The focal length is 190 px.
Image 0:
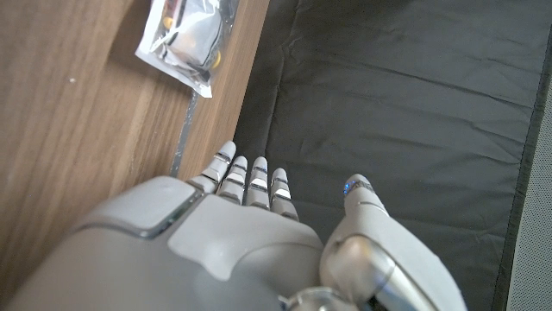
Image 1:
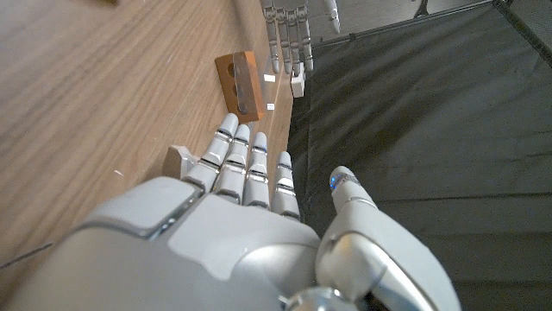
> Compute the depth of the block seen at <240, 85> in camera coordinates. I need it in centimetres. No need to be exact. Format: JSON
{"value_cm": 31}
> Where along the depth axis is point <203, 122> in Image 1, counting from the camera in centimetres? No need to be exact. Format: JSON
{"value_cm": 27}
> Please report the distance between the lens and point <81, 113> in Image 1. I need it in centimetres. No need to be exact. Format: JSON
{"value_cm": 14}
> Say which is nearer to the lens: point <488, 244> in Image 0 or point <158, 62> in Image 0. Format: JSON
{"value": "point <158, 62> in Image 0"}
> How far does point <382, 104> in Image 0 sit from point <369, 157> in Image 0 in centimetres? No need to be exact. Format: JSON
{"value_cm": 14}
